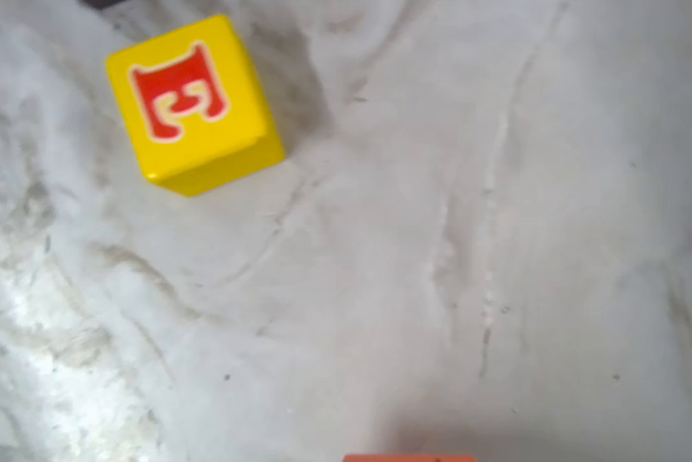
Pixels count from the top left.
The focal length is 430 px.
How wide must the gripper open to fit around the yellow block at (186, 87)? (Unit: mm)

About 30 millimetres.

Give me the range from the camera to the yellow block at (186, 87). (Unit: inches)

Roughly 3.7 inches.

